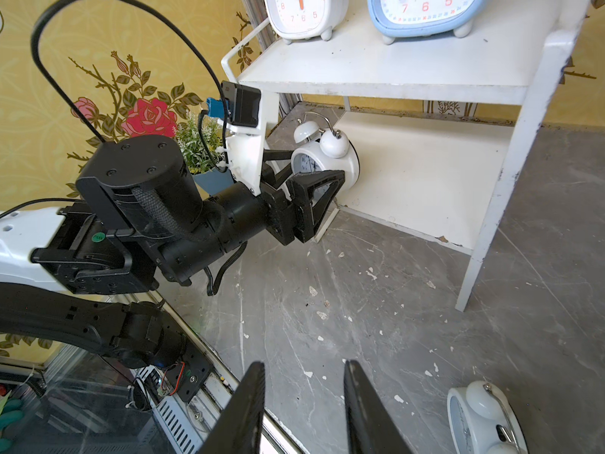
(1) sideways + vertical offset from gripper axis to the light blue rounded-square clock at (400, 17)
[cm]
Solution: 8.3 cm to the right, then 14.0 cm up
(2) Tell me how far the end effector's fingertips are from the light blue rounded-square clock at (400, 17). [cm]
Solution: 26.1 cm
